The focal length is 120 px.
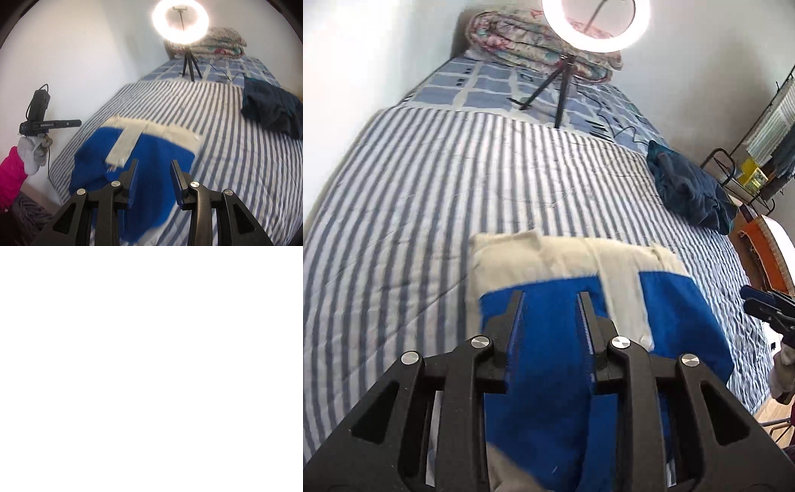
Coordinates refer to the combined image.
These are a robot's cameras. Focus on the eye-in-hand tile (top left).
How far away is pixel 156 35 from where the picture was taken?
867 mm

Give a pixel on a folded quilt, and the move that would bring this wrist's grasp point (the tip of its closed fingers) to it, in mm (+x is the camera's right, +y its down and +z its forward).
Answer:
(217,43), offset (572, -795, 558)

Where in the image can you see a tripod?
[181,24]

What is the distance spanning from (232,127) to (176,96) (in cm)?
26.5

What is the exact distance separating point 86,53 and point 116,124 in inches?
19.38

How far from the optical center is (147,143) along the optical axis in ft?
0.79

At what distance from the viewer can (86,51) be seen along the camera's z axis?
44.0cm

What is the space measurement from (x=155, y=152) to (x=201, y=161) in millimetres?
111

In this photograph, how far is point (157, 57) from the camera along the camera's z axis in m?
0.94

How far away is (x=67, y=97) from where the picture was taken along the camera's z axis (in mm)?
437

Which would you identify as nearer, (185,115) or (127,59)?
(185,115)

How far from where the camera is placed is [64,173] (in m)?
0.33

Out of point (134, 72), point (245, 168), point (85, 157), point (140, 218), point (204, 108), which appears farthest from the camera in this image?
point (134, 72)

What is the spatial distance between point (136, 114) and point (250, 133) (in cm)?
40.9

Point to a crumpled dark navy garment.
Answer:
(271, 112)

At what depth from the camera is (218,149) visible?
0.798 ft

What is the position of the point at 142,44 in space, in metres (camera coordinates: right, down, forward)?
(-0.089, -0.692, 0.759)

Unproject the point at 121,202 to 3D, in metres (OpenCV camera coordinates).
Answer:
(-0.021, 0.047, 0.062)

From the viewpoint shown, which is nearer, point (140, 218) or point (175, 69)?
point (140, 218)

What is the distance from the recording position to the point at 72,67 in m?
0.41
